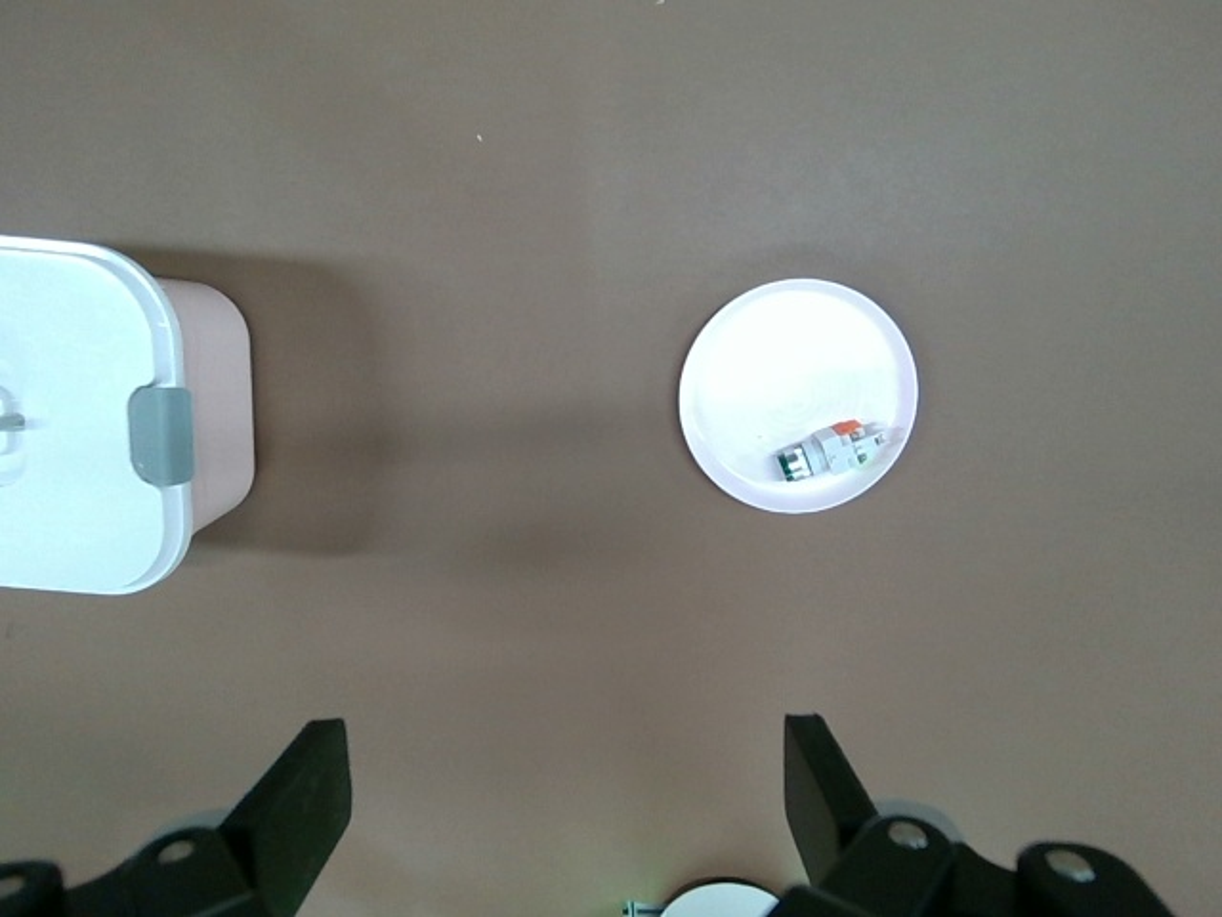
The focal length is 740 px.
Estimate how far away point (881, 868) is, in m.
0.10
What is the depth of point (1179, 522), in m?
0.59
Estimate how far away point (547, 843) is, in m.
0.70
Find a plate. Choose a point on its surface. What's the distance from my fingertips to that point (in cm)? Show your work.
Where the fingertips would meet: at (566, 730), depth ≈ 16.4 cm
Plate: at (799, 358), depth ≈ 58.5 cm
Ahead = object depth - fingertip depth = 58.5 - 16.4 = 42.1 cm
Right of the fingertips ≈ 15.6 cm
Down from the fingertips ≈ -14.1 cm
Distance = √(ahead² + right² + down²) = √(42.1² + 15.6² + (-14.1)²) = 47.1 cm
